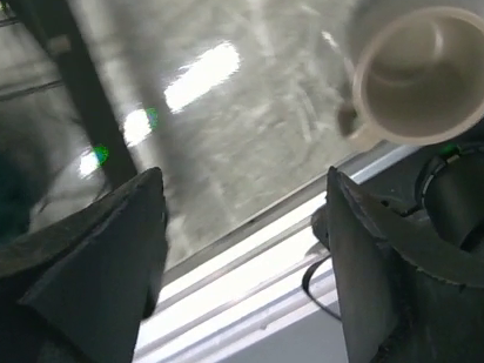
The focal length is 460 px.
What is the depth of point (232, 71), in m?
0.259
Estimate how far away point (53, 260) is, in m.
0.077
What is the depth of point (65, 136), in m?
0.269
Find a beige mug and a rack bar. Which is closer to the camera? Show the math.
Beige mug: at (428, 75), depth: about 24.8 cm
Rack bar: at (51, 22), depth: about 19.0 cm
Depths: 19.0 < 24.8
Closer: rack bar
